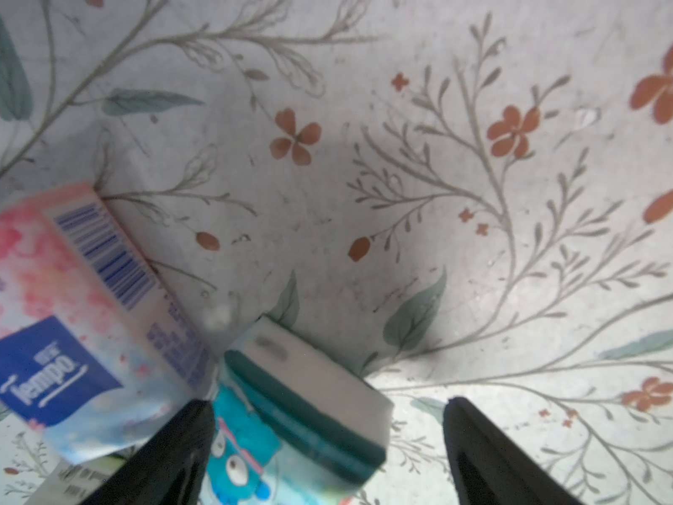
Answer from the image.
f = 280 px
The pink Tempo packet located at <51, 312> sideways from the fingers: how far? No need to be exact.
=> 3 in left, roughly.
